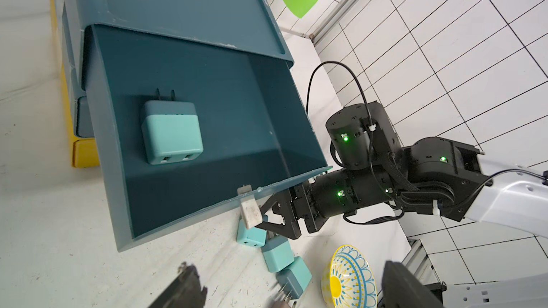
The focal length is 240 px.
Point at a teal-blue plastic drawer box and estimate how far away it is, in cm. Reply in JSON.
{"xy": [171, 23], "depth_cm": 18.4}
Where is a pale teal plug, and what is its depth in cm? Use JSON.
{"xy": [171, 132], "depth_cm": 19.1}
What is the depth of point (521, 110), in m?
0.55
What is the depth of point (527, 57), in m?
0.54
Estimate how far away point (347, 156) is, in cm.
27.1
